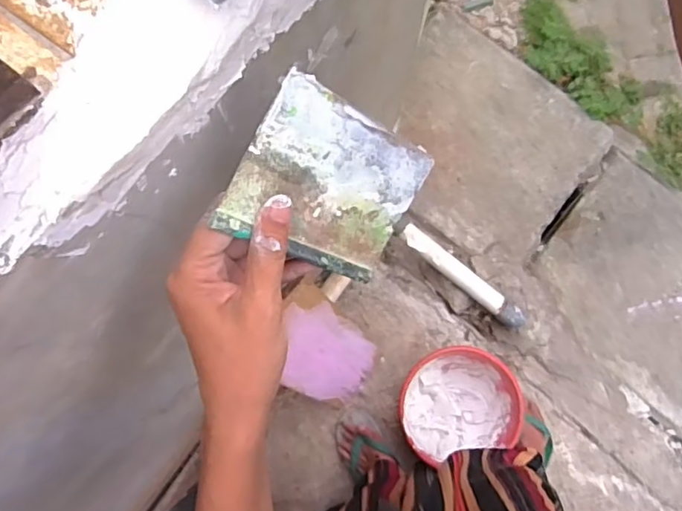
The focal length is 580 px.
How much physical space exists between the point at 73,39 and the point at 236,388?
17.3 cm

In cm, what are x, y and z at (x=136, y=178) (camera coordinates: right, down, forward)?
(-9.2, -3.5, 26.7)

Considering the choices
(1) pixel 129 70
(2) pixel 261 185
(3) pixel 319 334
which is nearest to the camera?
(1) pixel 129 70

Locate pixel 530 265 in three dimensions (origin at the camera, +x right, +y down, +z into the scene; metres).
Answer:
(0.463, 0.024, 1.406)

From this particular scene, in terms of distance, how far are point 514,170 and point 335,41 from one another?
1092mm

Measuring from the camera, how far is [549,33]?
55.52 inches

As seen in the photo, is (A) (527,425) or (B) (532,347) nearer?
(A) (527,425)

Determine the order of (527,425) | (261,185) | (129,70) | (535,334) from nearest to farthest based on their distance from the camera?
(129,70) < (261,185) < (527,425) < (535,334)

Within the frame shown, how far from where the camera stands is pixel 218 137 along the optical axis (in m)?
0.317

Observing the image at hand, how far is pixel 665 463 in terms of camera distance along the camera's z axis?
4.365 ft

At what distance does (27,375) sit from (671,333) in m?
1.397

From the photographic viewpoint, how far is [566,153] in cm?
137.5

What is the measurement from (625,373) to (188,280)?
4.290 feet

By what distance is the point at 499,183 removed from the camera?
1397 millimetres

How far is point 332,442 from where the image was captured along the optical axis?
123.0 centimetres

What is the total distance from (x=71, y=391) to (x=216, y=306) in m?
0.137

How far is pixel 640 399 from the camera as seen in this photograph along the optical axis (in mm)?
1342

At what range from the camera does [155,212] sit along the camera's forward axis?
1.010ft

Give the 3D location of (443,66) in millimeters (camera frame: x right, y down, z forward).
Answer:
(248, -456, 1388)

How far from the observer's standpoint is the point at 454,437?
1.218 m

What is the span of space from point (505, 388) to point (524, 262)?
0.321 m

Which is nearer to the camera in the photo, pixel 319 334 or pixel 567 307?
pixel 319 334

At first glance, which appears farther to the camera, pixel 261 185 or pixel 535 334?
pixel 535 334
